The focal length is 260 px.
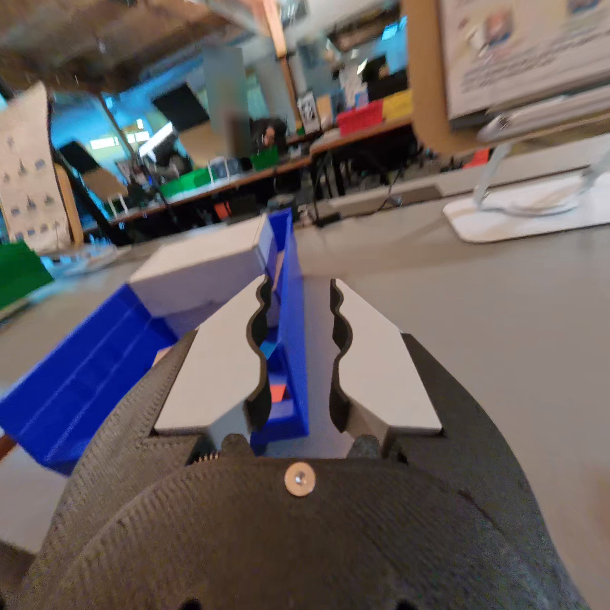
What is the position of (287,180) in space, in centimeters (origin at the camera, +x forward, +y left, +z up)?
(182.2, 12.8, 88.3)

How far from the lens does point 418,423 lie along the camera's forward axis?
0.064 metres

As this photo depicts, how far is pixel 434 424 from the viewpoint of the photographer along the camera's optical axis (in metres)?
0.064

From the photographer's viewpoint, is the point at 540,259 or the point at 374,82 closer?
the point at 540,259

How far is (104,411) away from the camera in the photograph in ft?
0.826

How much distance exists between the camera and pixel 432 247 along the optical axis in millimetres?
373

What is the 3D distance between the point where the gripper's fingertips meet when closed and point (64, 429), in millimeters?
247

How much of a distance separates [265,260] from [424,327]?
0.590 ft

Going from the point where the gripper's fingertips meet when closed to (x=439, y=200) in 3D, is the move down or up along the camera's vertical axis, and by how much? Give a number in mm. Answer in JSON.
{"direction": "up", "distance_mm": 195}

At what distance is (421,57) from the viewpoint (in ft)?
0.891

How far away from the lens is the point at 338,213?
0.557 meters

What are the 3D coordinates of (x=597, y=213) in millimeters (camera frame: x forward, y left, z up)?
(320, -366, 115)

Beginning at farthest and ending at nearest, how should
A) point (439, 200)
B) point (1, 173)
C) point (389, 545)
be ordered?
point (1, 173) → point (439, 200) → point (389, 545)

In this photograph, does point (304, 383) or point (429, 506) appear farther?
point (304, 383)

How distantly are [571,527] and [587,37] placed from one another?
383 mm

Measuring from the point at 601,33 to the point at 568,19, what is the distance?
3.0cm

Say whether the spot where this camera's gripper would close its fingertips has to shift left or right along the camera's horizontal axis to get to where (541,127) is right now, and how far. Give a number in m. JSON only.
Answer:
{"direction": "right", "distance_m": 0.236}

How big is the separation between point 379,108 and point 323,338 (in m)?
1.732

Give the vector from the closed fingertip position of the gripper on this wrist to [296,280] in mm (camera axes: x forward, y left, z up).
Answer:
(141, 10, 14)

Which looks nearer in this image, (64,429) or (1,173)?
(64,429)

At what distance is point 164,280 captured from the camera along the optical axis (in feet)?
0.926

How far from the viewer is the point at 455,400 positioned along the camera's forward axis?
0.070 metres

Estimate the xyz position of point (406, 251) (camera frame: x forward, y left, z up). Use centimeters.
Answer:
(38.4, -15.2, 8.0)

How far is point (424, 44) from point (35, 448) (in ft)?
1.681

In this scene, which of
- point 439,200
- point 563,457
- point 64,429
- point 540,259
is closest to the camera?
point 563,457

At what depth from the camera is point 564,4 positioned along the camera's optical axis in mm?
229

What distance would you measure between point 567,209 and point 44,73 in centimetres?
833.1
